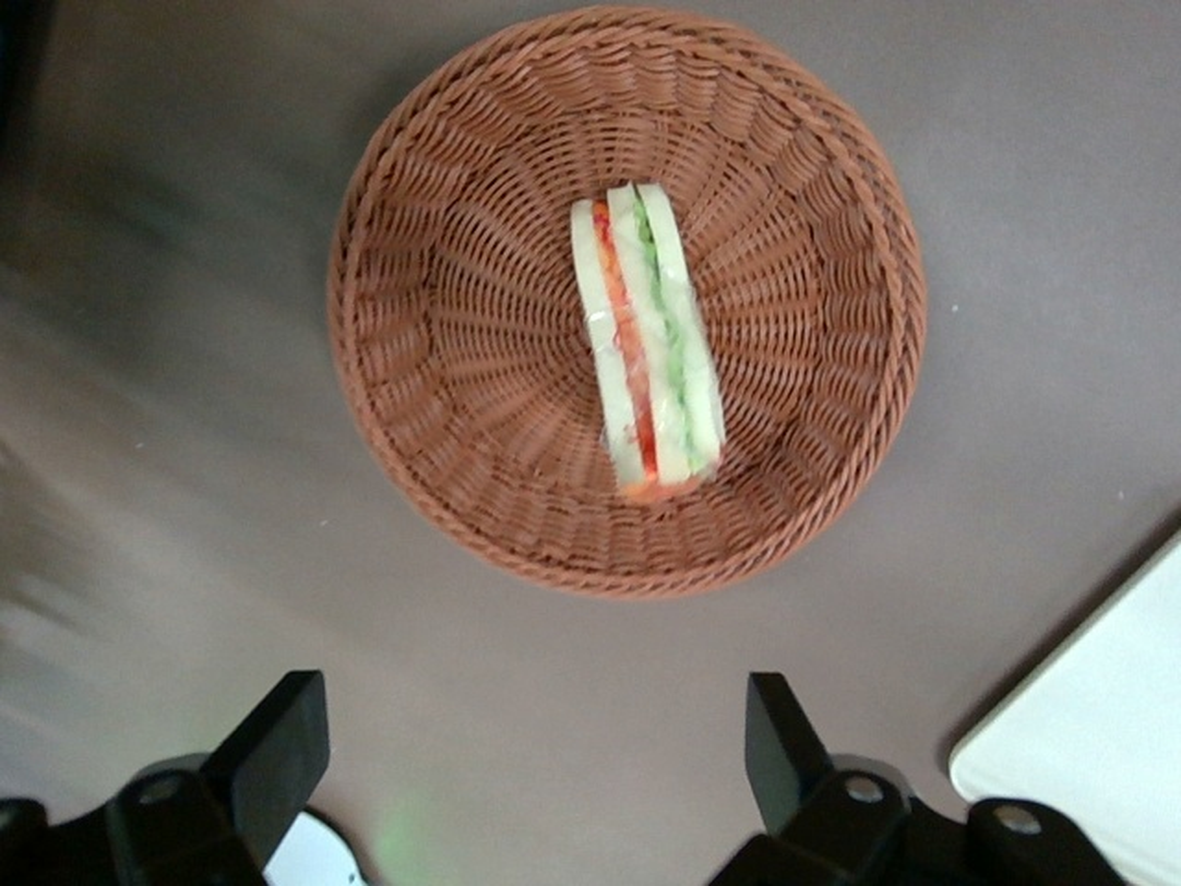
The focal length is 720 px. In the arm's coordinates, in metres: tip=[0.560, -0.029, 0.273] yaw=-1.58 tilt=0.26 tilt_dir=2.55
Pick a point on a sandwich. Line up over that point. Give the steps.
Sandwich: pixel (654, 364)
Going straight down, the gripper lands at: (616, 444)
Offset right in the image ≈ 0.014 m
Offset up in the image ≈ 0.029 m
Image right, in the arm's axes = (cos(yaw), sin(yaw)) = (cos(-1.58), sin(-1.58)) = (-0.009, -1.000)
Image up, in the arm's axes = (-sin(yaw), cos(yaw)) = (1.000, -0.009)
Move = offset right · image right + offset up · image up = 0.014 · (-0.009, -1.000) + 0.029 · (1.000, -0.009) = (0.029, -0.014) m
New position = tip + move = (0.560, -0.029) + (0.029, -0.014) = (0.589, -0.043) m
Distance to move = √(0.029² + (-0.014)²) = 0.032 m
Lined up before the move (within 0.02 m)? 0.032 ≥ 0.02, so no
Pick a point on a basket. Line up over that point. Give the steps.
Basket: pixel (465, 368)
Going straight down, the gripper lands at: (616, 444)
Offset right in the image ≈ -0.100 m
Offset up in the image ≈ 0.000 m
Image right, in the arm's axes = (cos(yaw), sin(yaw)) = (cos(-1.58), sin(-1.58)) = (-0.009, -1.000)
Image up, in the arm's axes = (-sin(yaw), cos(yaw)) = (1.000, -0.009)
Move = offset right · image right + offset up · image up = -0.100 · (-0.009, -1.000) + 0.000 · (1.000, -0.009) = (0.001, 0.100) m
New position = tip + move = (0.560, -0.029) + (0.001, 0.100) = (0.561, 0.071) m
Distance to move = √(0.001² + 0.100²) = 0.100 m
Lined up before the move (within 0.02 m)? 0.100 ≥ 0.02, so no
